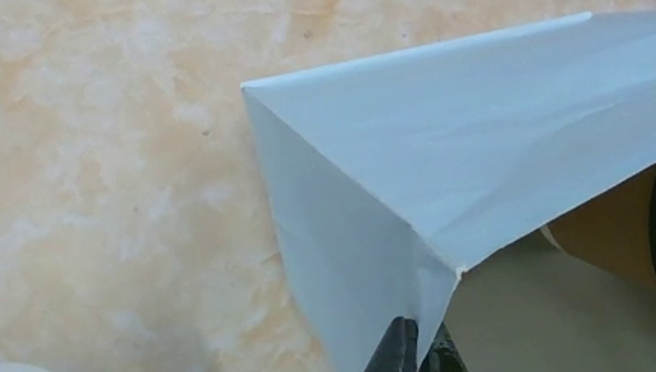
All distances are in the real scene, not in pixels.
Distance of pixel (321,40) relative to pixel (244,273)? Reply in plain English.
Taking depth into account, pixel (244,273) and pixel (321,40) are 0.173 m apart.
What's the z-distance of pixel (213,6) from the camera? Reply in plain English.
Pixel (213,6) sits 0.471 m from the camera.
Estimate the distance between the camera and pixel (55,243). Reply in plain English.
From the viewpoint of this photo, pixel (55,243) is 0.388 m away.
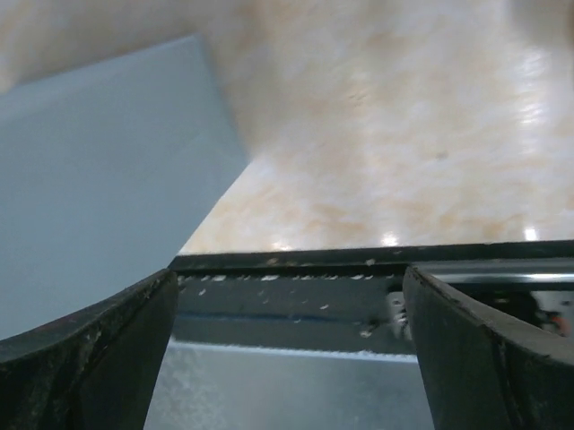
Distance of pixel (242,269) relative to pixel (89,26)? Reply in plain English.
Taking depth into account, pixel (89,26) and pixel (242,269) are 0.261 m apart.
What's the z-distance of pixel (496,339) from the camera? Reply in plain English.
Pixel (496,339) sits 0.078 m from the camera.
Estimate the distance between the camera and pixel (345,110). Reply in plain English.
From the viewpoint of this photo, pixel (345,110) is 0.288 m away.
